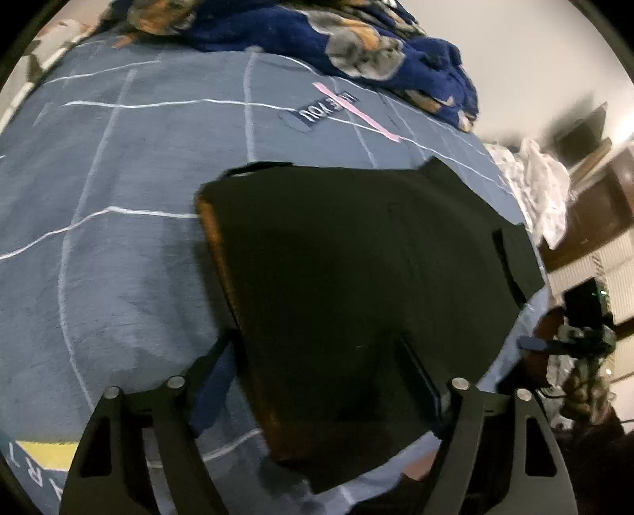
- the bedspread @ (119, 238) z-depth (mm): 101
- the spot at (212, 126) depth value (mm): 157
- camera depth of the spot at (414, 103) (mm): 376
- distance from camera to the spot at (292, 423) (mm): 89
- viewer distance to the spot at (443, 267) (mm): 174
